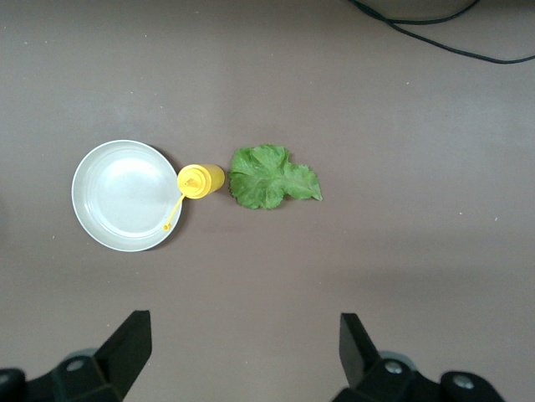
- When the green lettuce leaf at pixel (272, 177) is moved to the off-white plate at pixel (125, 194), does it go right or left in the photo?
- left
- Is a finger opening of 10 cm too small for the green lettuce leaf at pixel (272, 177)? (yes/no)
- yes
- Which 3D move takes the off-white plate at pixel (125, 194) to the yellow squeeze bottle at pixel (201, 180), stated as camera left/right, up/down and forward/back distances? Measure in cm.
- right 17.1 cm, then up 1.5 cm, then back 15.4 cm
